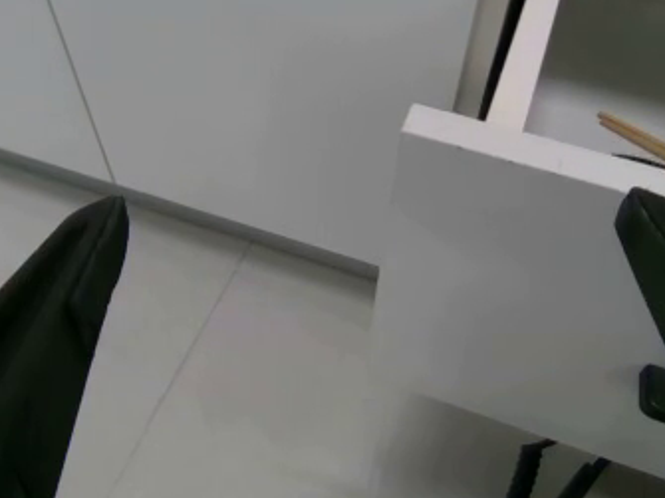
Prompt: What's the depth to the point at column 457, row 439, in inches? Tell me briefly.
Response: In this image, the depth of the point at column 457, row 439 is roughly 28.5 inches.

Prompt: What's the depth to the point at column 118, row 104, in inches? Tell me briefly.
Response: In this image, the depth of the point at column 118, row 104 is roughly 25.6 inches.

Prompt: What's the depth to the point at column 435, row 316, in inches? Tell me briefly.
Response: In this image, the depth of the point at column 435, row 316 is roughly 13.0 inches.

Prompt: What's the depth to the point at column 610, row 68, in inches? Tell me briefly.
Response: In this image, the depth of the point at column 610, row 68 is roughly 21.2 inches.

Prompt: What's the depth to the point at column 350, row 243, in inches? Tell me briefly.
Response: In this image, the depth of the point at column 350, row 243 is roughly 27.0 inches.

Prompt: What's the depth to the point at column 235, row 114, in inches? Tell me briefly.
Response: In this image, the depth of the point at column 235, row 114 is roughly 23.8 inches.

